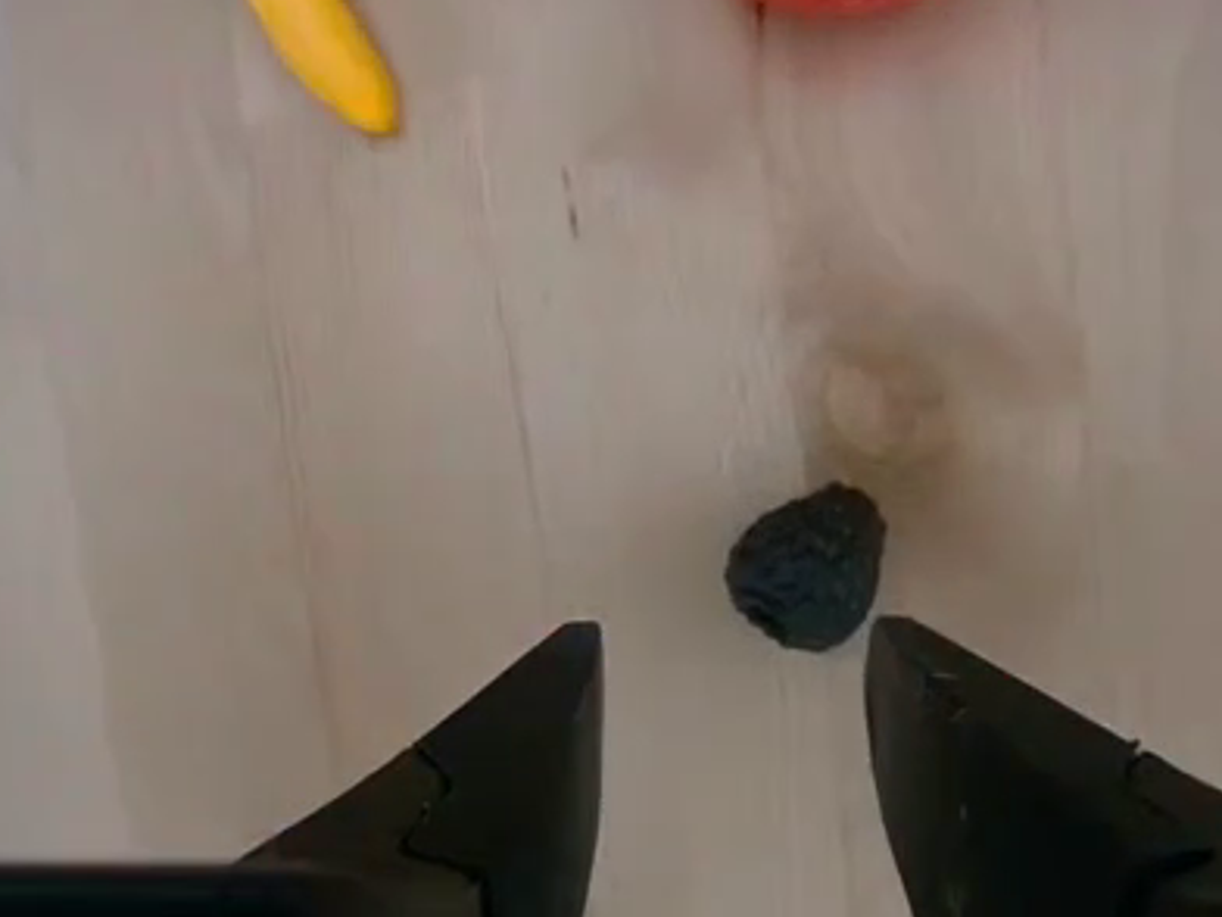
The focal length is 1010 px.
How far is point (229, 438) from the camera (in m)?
0.182
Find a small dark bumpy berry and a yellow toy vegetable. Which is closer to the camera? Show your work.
Small dark bumpy berry: at (808, 550), depth ≈ 14.5 cm
Yellow toy vegetable: at (366, 101), depth ≈ 17.0 cm
Compare the depths: 14.5 < 17.0
Closer to the camera: small dark bumpy berry
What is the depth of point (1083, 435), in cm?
15.9
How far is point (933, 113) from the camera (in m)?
0.160
